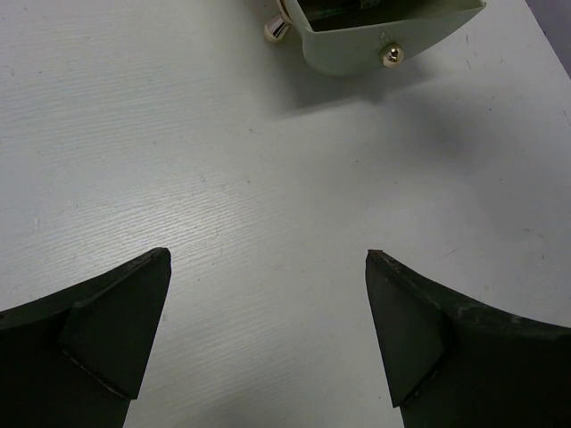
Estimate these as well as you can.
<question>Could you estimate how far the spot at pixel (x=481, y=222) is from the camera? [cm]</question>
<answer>39.7 centimetres.</answer>
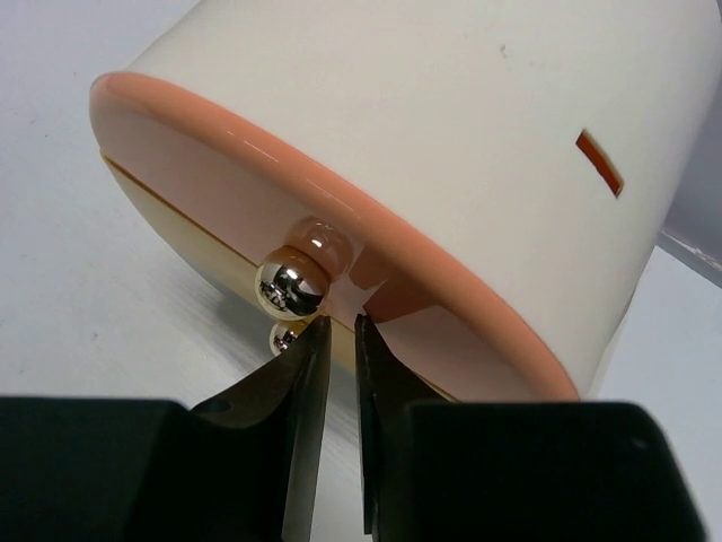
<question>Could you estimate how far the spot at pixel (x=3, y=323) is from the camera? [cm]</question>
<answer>32.5 centimetres.</answer>
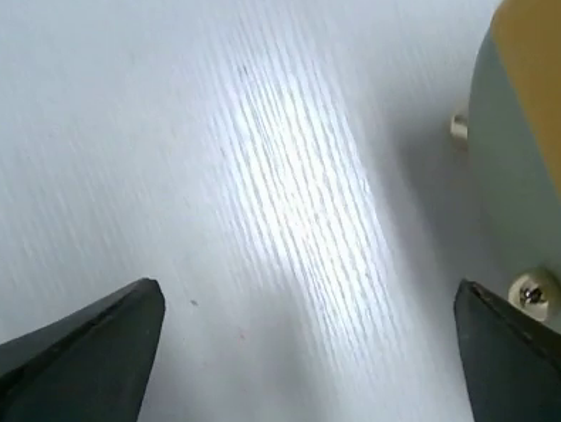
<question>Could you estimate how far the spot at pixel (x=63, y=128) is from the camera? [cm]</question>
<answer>26.7 centimetres.</answer>
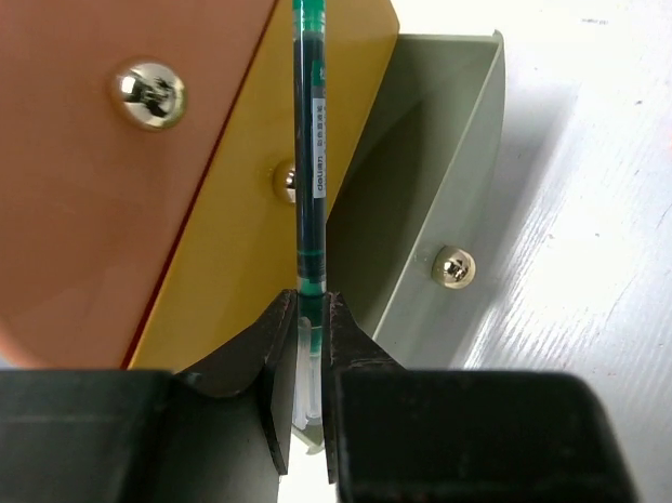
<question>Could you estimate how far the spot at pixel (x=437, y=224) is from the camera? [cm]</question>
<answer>21.0 centimetres.</answer>
